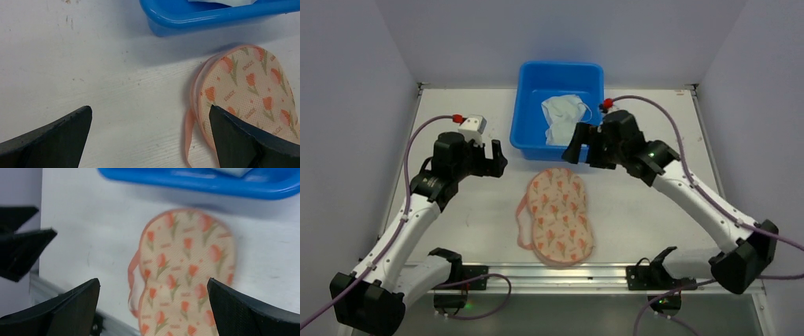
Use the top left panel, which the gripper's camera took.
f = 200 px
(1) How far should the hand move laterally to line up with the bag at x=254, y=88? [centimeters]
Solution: right: 15.9 centimeters
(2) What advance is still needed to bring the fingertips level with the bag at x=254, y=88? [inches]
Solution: around 4.9 inches
